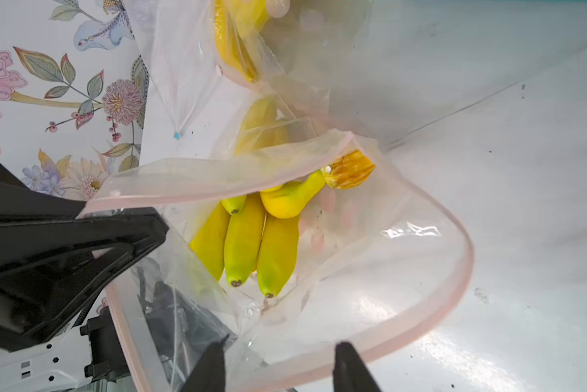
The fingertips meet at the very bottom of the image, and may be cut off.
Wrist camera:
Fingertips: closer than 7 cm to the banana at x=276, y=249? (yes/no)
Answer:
No
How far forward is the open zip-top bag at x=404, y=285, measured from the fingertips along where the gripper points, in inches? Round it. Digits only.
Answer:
6
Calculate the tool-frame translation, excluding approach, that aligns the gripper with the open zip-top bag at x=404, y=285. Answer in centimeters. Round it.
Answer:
right 11, down 12
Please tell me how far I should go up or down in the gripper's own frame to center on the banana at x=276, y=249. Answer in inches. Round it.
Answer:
down 3
